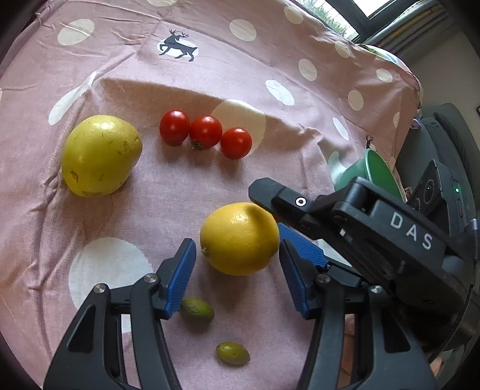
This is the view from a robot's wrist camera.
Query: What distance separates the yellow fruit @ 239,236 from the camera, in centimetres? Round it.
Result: 10 centimetres.
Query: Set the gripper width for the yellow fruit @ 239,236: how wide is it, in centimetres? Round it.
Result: 5 centimetres.
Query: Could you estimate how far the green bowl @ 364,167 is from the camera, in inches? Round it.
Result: 8 inches.
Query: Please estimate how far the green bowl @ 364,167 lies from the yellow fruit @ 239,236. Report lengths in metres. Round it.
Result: 0.19 metres.
